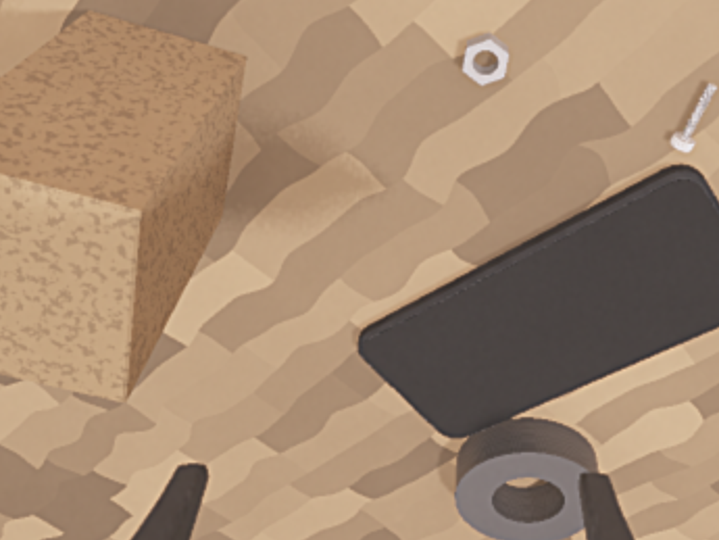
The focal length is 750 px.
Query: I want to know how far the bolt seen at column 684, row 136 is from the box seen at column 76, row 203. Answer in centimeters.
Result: 18
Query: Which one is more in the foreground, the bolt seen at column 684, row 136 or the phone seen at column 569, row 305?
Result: bolt
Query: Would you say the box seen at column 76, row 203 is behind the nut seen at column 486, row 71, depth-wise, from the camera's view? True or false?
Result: False.
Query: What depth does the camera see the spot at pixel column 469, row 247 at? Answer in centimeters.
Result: 28
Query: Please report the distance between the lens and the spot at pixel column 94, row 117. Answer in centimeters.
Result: 20
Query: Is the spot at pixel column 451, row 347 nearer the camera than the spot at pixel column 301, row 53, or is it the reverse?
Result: spot at pixel column 301, row 53
